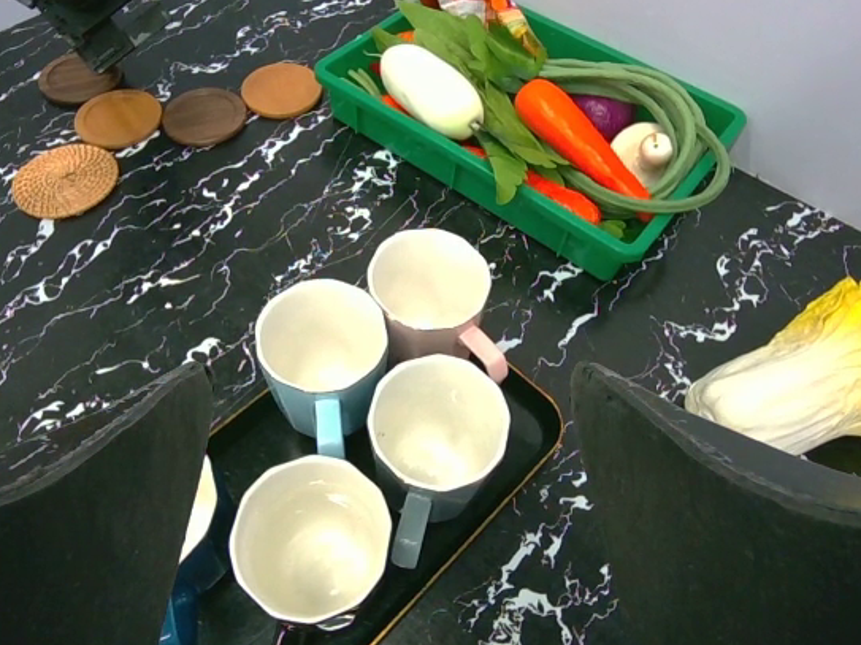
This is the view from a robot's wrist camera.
Moving the pink cup located at [428, 278] only sideways to close the gap with the yellow cabbage, does it go left or right?
A. left
B. right
Answer:
B
Which edge of the image, left or right, is the gripper closer to than the light blue cup located at [319, 333] is?
A. left
B. right
Answer:
B
If this photo were flipped upside down, would the pink cup located at [428, 278] appear above the yellow cabbage?
A. yes
B. no
Answer:
B
With left and right reversed by mistake, which of the pink cup located at [428, 278] or the yellow cabbage would be picked as 'the one on the right'?
A. the yellow cabbage
B. the pink cup
Answer:
B
